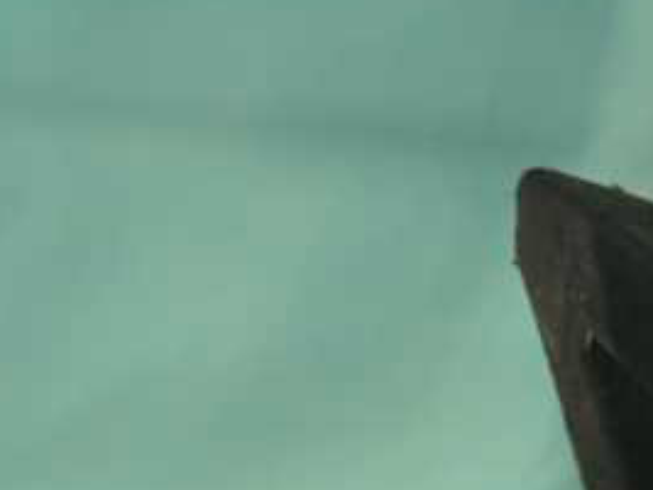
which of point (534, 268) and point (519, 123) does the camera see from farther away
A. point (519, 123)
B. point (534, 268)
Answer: A. point (519, 123)
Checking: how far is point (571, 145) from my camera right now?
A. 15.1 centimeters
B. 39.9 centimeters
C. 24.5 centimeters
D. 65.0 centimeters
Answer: B. 39.9 centimeters
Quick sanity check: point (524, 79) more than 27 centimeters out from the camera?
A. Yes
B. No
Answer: A. Yes
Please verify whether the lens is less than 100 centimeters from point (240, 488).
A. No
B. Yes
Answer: B. Yes
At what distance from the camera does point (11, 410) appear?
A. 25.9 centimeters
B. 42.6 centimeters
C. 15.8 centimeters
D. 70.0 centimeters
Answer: B. 42.6 centimeters
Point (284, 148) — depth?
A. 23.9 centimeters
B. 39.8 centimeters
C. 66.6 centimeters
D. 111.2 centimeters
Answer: B. 39.8 centimeters
